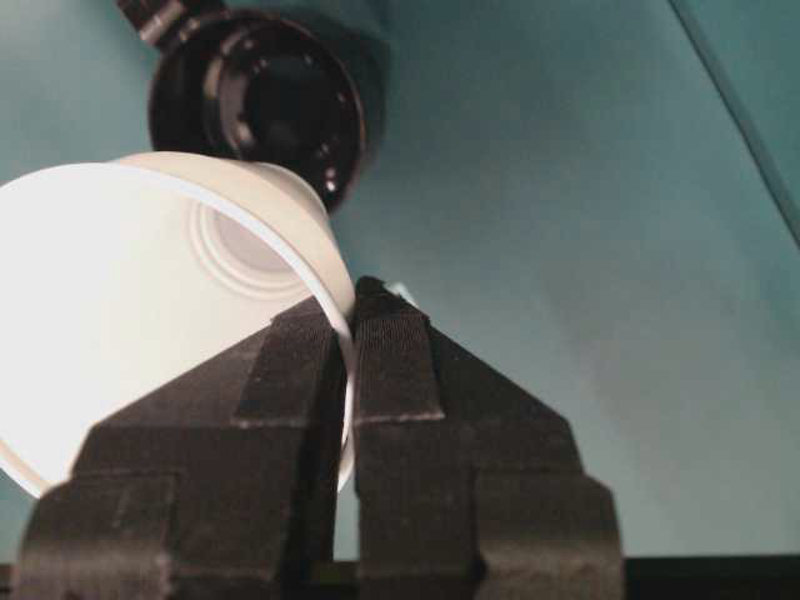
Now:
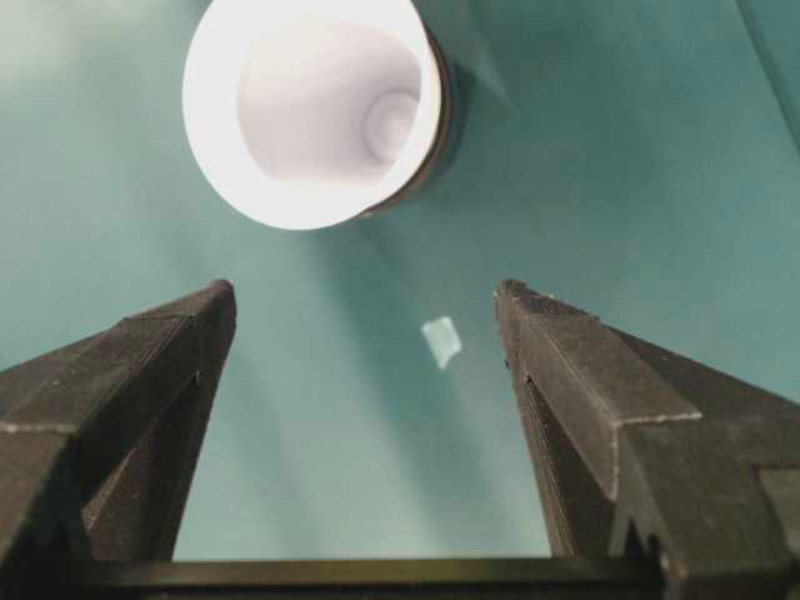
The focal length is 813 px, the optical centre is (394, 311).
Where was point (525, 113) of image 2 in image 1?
[440, 75]
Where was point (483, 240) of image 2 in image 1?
[419, 203]
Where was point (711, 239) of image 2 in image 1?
[637, 173]
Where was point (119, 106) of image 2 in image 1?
[41, 123]
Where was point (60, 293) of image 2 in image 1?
hidden
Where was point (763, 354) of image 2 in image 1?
[696, 272]
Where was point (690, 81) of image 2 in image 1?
[598, 21]
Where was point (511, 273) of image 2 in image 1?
[451, 230]
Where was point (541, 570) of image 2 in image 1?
on the gripper
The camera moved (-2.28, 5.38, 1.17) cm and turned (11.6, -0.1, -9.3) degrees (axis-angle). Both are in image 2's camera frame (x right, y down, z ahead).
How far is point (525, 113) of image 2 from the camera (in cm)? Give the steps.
Match in image 1: (440, 75)
Lens distortion: small
With the camera's turn undone = (440, 75) rotated by (-11.6, 0.1, 9.3) degrees = (463, 255)
Parallax in y = 255 - 113 = 142 px
Pixels from centre = 255 - 311 = -56 px
Depth = (focal length * move down - pixels from centre * move ahead) / parallax = (813 * 5.38 - (-56) * 1.17) / 142 = (4373.94 - (-65.52)) / 142 = 4439.46 / 142 = 31.3 cm
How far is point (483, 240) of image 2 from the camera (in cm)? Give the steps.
Match in image 1: (419, 203)
Lens distortion: small
With the camera's turn undone = (419, 203) rotated by (-11.6, 0.1, 9.3) degrees = (424, 373)
Parallax in y = 373 - 240 = 133 px
Pixels from centre = 373 - 311 = 62 px
Depth = (focal length * move down - pixels from centre * move ahead) / parallax = (813 * 5.38 - 62 * 1.17) / 133 = (4373.94 - 72.54) / 133 = 4301.4 / 133 = 32.3 cm
